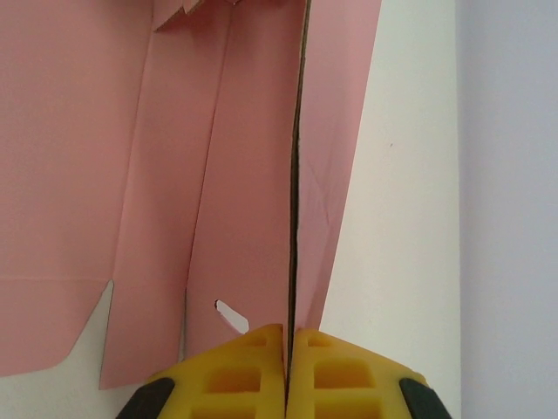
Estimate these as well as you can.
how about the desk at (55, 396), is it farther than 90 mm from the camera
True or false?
true
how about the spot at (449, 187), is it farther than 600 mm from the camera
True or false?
false
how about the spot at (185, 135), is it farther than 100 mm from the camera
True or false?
true
